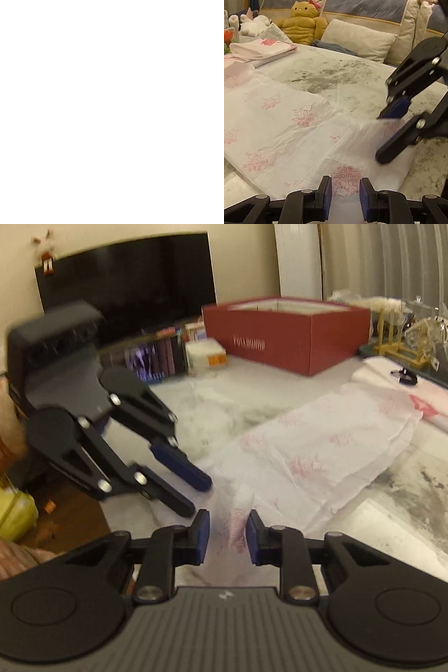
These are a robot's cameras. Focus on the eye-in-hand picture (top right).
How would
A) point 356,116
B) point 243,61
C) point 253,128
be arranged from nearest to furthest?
point 253,128
point 356,116
point 243,61

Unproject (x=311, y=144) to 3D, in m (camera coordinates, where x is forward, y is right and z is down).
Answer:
(0.200, -0.025, 0.031)

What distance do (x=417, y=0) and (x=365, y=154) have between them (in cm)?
141.2

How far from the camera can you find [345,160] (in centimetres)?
17.9

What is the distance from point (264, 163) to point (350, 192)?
3.39 inches

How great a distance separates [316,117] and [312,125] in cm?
1.3

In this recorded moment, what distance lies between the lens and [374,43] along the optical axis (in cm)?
125.1

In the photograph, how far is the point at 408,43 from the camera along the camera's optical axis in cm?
126.7

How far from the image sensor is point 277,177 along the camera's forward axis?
0.172 meters

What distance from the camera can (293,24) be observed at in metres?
1.557

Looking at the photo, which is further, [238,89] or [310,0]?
[310,0]

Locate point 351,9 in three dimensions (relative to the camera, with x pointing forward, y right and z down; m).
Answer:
(1.424, 0.108, -0.778)

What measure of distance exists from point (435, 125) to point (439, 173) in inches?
2.73

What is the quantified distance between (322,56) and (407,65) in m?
0.270

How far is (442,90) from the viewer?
34.1cm

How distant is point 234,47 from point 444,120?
0.488 meters

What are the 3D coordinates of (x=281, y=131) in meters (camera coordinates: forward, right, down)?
(0.216, -0.058, 0.020)

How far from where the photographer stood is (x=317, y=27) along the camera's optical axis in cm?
152.1

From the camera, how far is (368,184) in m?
0.125

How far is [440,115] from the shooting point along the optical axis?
0.147 meters

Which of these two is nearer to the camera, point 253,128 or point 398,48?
point 253,128

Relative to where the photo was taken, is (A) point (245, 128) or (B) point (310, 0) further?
(B) point (310, 0)

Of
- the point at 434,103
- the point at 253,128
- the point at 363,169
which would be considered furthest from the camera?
the point at 434,103
